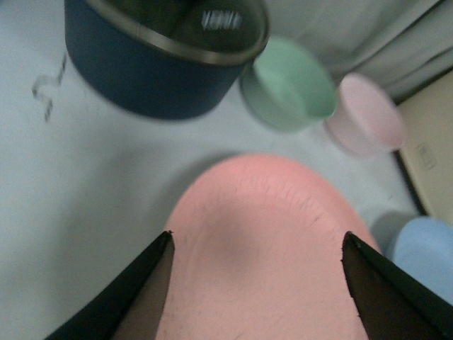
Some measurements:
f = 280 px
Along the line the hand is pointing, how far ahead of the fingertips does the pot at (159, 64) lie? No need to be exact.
13 centimetres
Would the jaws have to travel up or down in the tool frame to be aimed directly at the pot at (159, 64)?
up
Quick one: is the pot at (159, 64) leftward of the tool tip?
yes
